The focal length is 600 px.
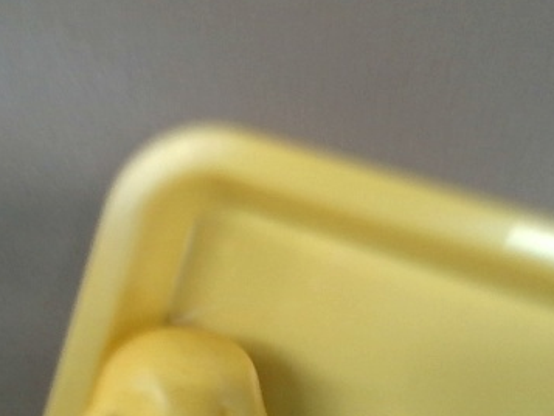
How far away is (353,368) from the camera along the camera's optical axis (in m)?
0.217

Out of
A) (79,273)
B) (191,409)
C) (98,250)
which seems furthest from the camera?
(79,273)

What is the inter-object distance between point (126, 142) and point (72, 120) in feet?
0.080

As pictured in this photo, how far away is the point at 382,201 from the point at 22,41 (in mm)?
158

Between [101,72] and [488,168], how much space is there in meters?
0.148

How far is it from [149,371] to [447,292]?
4.18 inches

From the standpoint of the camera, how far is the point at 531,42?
21.5 centimetres

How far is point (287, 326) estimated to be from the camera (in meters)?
0.221

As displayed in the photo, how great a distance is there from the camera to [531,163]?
0.213 meters

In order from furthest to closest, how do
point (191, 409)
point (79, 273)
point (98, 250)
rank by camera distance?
point (79, 273) > point (98, 250) > point (191, 409)

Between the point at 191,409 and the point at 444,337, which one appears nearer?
the point at 191,409

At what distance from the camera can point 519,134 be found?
0.214 metres

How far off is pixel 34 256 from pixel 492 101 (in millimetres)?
182

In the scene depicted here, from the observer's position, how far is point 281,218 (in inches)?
8.80

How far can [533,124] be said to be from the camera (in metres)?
0.214

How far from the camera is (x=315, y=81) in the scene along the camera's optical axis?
221mm

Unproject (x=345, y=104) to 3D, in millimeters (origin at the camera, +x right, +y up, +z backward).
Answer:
(24, 37, -220)

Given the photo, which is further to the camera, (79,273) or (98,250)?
(79,273)

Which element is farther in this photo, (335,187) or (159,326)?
(159,326)

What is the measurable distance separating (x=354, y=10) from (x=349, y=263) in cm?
9.0

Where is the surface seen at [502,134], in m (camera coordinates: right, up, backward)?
(0.077, 0.025, -0.215)

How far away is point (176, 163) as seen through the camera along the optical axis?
212 mm

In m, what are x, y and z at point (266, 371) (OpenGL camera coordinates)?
(-0.004, -0.061, -0.224)
